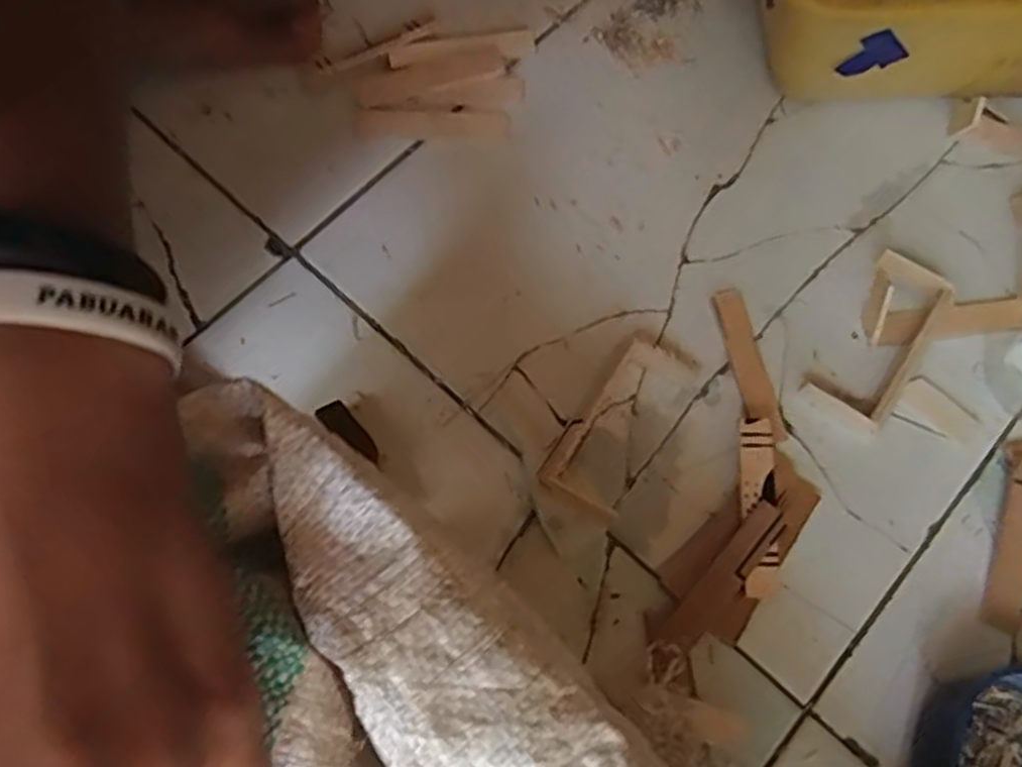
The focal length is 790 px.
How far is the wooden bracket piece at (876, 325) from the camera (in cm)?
47.0
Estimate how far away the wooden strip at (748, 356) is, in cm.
48.1
